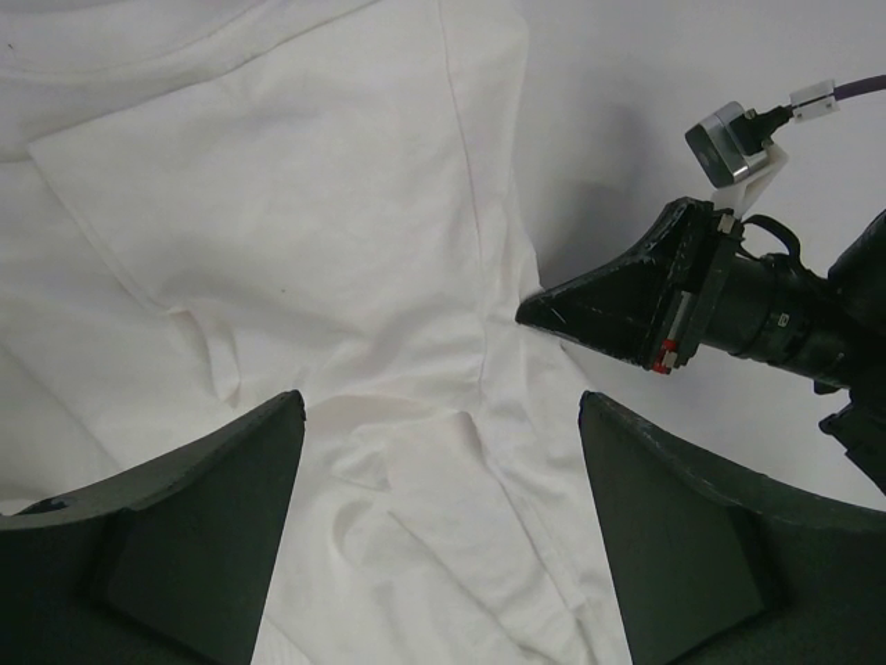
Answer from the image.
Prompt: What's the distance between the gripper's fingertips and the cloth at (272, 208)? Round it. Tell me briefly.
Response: The gap from the gripper tips to the cloth at (272, 208) is around 18 cm.

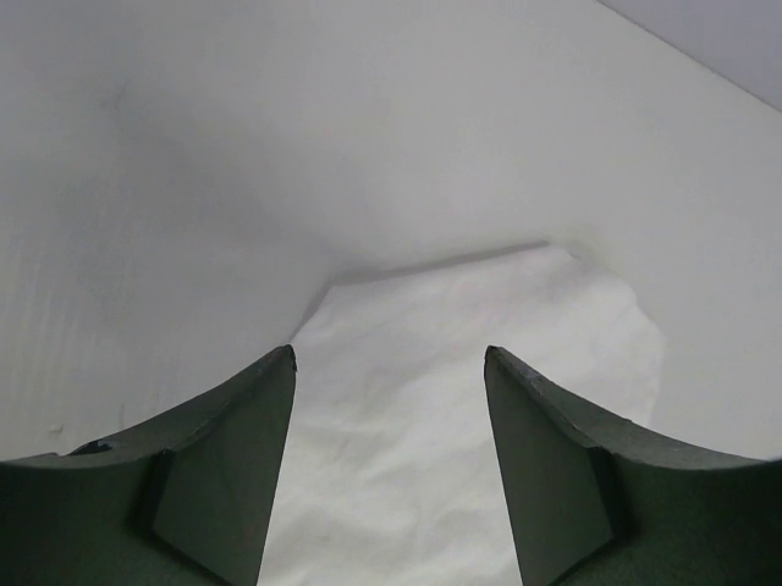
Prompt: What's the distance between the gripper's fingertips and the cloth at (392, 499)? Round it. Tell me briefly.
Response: The gap from the gripper tips to the cloth at (392, 499) is around 10 cm.

